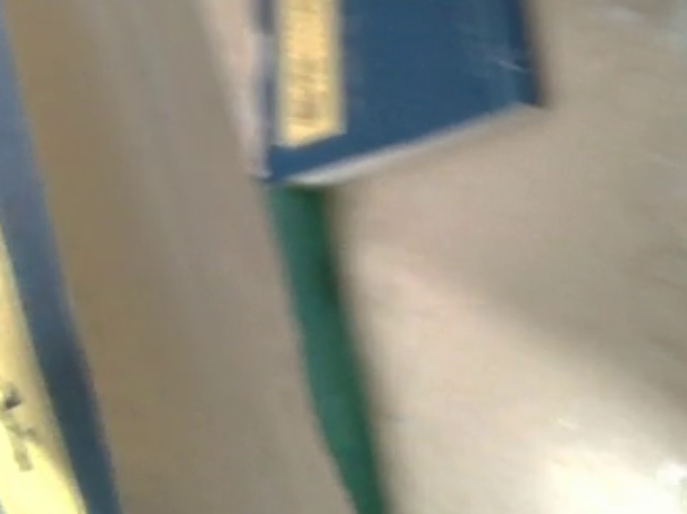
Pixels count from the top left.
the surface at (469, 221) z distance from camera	28.0 cm
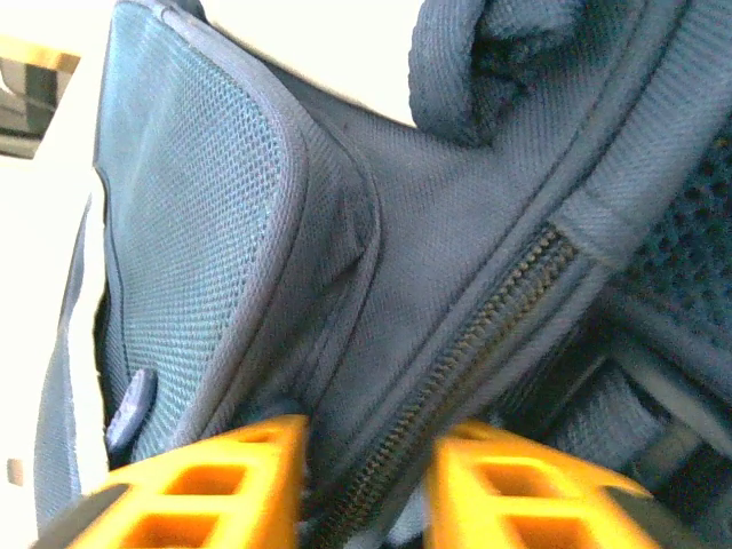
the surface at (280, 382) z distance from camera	9.6 cm
